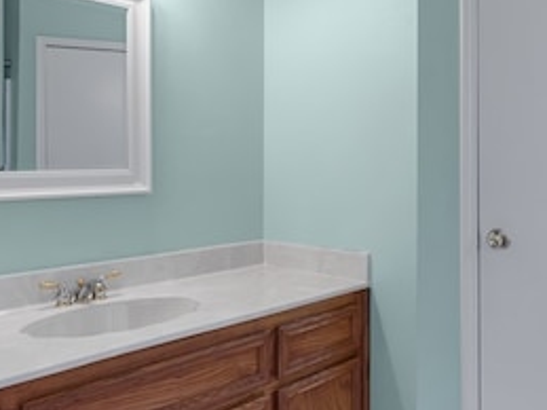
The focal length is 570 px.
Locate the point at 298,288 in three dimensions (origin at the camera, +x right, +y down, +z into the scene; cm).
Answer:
(10, 28, 193)

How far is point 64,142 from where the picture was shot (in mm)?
1854

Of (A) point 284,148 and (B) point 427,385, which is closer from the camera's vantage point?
(B) point 427,385

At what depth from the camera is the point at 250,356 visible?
5.50 feet

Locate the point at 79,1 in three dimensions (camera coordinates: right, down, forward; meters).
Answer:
(-0.59, -0.64, 1.84)

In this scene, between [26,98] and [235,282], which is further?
[235,282]

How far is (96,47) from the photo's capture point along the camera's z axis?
1904 millimetres

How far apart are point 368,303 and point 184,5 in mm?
1269

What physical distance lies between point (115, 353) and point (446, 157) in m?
1.18

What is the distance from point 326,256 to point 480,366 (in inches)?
26.4

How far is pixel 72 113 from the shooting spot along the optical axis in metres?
1.87

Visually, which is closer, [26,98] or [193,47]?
[26,98]

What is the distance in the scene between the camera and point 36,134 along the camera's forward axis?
179 cm

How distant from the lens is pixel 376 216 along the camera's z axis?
200cm

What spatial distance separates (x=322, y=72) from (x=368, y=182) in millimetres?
475

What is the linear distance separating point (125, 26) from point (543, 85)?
4.74 ft

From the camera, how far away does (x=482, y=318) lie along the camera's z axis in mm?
1924

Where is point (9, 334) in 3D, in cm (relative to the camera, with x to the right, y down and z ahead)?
(-63, 31, 153)

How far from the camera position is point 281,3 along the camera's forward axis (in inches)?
90.2

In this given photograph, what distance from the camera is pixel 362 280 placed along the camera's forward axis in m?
2.03

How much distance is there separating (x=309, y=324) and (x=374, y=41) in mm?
996
